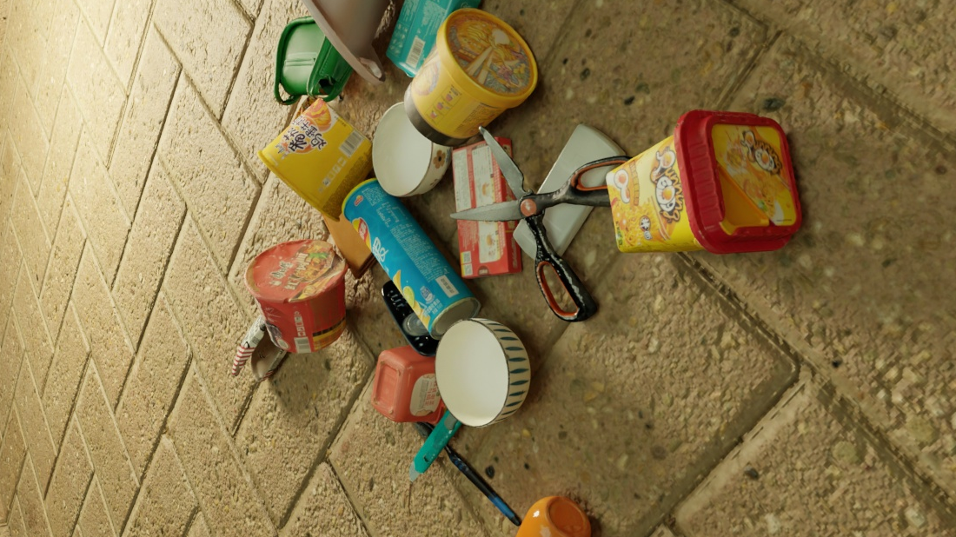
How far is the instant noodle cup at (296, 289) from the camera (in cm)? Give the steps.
Edges: (296, 240), (296, 353)
Real span ≈ 15.5 cm
Span in the image = 353 - 240 = 113 px
Focal length ≈ 800 px
Distance from the camera = focal length · real span / span in the image = 800 · 15.5 / 113 = 109.7 cm
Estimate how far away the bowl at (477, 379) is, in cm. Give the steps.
Edges: (482, 318), (482, 427)
Real span ≈ 11.9 cm
Span in the image = 427 - 318 = 109 px
Distance from the camera = focal length · real span / span in the image = 800 · 11.9 / 109 = 87.3 cm
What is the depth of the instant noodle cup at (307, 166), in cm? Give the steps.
Edges: (260, 150), (339, 217)
Real span ≈ 13.4 cm
Span in the image = √((339 - 260)² + (217 - 150)²) = 104 px
Distance from the camera = focal length · real span / span in the image = 800 · 13.4 / 104 = 103.1 cm
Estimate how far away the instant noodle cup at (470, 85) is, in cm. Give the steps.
Edges: (509, 25), (431, 141)
Real span ≈ 15.4 cm
Span in the image = √((509 - 431)² + (141 - 25)²) = 140 px
Distance from the camera = focal length · real span / span in the image = 800 · 15.4 / 140 = 88.0 cm
